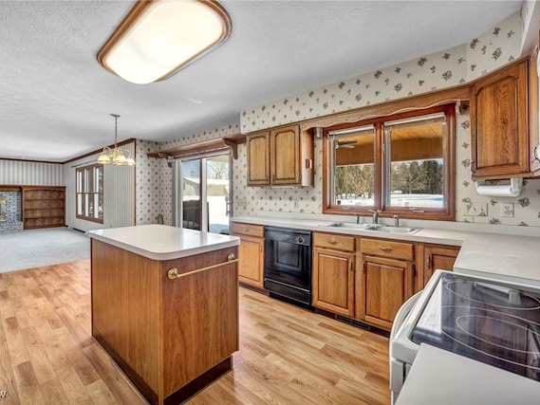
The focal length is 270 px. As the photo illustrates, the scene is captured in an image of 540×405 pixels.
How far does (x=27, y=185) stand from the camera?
8.58m

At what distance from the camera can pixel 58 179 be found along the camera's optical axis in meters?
9.24

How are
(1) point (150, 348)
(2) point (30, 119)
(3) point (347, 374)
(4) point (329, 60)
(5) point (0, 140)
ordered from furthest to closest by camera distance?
(5) point (0, 140)
(2) point (30, 119)
(4) point (329, 60)
(3) point (347, 374)
(1) point (150, 348)

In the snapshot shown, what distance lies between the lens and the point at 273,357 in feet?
6.83

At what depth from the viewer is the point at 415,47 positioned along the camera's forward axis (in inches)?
91.0

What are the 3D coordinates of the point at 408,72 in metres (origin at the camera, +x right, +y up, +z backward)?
(1.26, 1.19, -2.54)

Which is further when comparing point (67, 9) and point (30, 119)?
point (30, 119)

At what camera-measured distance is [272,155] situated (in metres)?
3.49

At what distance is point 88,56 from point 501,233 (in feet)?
12.3

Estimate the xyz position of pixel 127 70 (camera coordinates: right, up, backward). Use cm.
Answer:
(-129, 119, -237)

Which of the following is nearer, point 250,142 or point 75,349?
point 75,349

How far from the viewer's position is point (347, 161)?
3.26 m

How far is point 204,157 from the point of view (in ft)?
16.2

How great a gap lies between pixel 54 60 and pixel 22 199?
349 inches

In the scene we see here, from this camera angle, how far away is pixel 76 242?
6546 mm

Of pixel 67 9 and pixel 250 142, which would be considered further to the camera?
pixel 250 142

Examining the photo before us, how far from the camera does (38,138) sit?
5.28 metres

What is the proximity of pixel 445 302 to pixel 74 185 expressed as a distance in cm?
1041

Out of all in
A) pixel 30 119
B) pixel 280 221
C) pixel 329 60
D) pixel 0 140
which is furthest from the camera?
pixel 0 140

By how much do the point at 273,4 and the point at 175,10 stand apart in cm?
62

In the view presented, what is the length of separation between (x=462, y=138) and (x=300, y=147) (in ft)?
5.08

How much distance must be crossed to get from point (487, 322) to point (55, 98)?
4.33m

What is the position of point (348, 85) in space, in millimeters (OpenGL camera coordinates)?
(824, 1233, -2901)
